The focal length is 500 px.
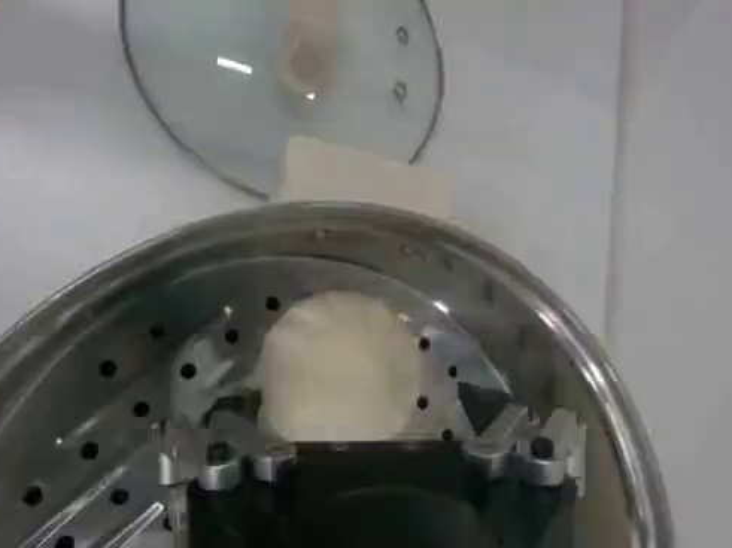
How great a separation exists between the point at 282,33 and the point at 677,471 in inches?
20.51

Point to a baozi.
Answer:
[334, 365]

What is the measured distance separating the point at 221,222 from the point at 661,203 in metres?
0.508

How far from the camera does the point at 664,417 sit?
18.55 inches

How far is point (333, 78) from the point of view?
0.432 m

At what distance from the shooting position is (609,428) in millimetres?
220

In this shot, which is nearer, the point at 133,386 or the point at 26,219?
the point at 133,386

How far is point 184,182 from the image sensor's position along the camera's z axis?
381mm

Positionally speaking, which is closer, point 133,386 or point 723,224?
point 133,386

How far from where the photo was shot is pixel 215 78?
0.400 meters

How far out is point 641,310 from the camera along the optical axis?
51.5 cm

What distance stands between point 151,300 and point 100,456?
67 mm

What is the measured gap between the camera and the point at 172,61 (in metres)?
0.391

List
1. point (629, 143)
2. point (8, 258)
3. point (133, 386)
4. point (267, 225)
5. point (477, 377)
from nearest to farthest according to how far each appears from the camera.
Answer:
point (267, 225) < point (133, 386) < point (477, 377) < point (8, 258) < point (629, 143)

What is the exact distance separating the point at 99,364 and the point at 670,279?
0.507 metres

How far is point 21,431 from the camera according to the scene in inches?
7.29

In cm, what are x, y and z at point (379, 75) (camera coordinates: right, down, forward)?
(1.2, -18.0, 45.2)

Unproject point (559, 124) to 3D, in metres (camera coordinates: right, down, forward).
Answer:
(0.203, -0.157, 0.528)
